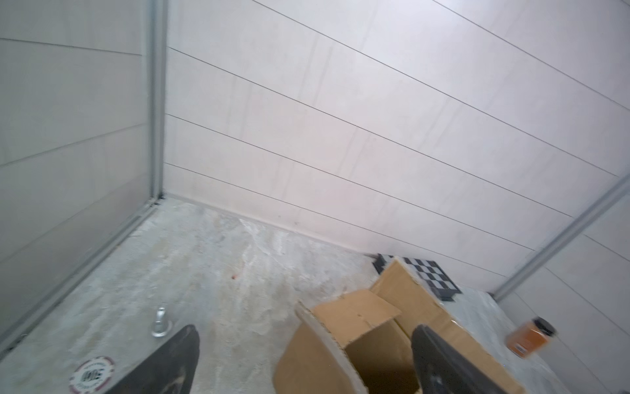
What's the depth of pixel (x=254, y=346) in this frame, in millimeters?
373 mm
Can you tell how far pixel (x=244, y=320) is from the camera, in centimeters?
40.1 cm
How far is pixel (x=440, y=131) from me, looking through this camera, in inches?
21.7 in
